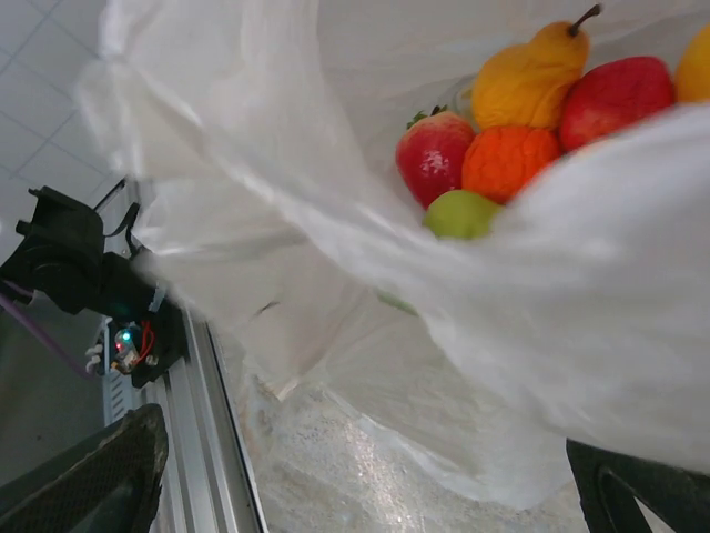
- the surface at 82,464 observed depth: 6.8 cm
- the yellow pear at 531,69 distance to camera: 23.1 cm
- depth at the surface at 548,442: 22.4 cm
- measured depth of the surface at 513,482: 22.4 cm
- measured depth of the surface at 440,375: 27.1 cm
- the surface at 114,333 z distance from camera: 48.0 cm
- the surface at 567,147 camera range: 23.5 cm
